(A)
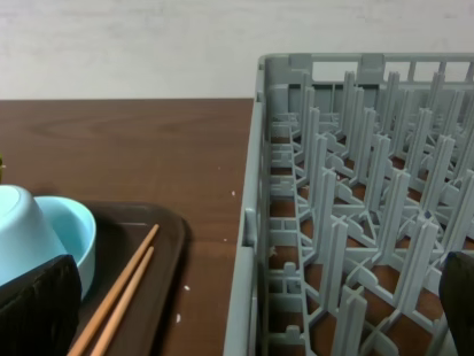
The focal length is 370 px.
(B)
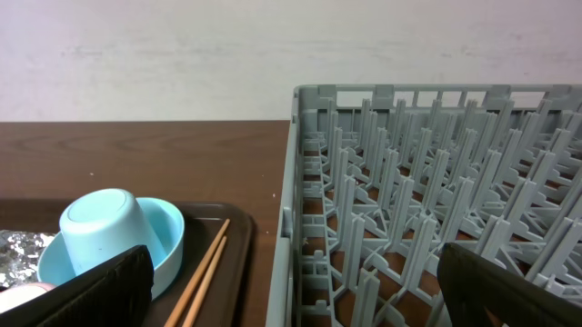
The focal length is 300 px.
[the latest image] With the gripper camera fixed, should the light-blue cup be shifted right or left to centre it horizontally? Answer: right
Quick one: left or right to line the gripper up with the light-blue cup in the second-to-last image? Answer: left
